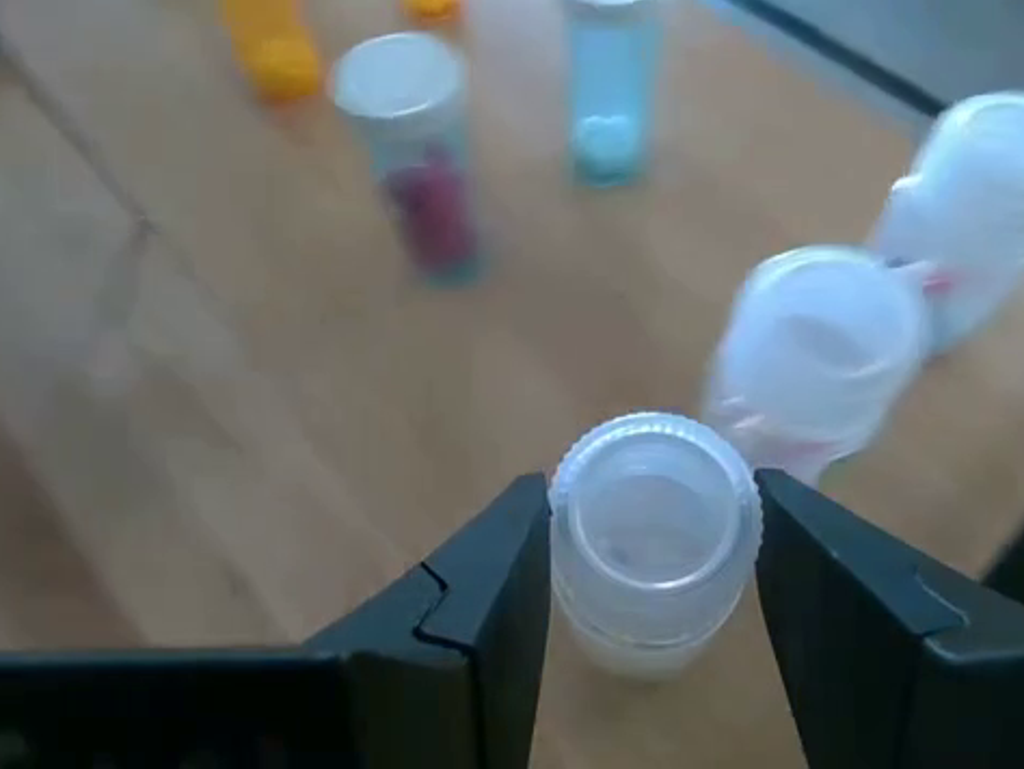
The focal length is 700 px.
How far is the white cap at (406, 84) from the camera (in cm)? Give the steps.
Real size ~ 2.7 cm
Opposite edges: (331, 84), (463, 84)
Size in pixels = 463 - 331 = 132 px
Depth = focal length * real size / size in pixels = 700 * 2.7 / 132 = 14.3 cm
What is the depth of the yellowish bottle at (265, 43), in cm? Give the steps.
Real size ~ 2.2 cm
Opposite edges: (238, 53), (305, 29)
Size in pixels = sqrt((305 - 238)**2 + (53 - 29)**2) = 71 px
Depth = focal length * real size / size in pixels = 700 * 2.2 / 71 = 21.7 cm
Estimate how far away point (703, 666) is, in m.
0.151
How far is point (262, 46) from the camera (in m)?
0.213
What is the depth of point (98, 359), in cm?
34.9
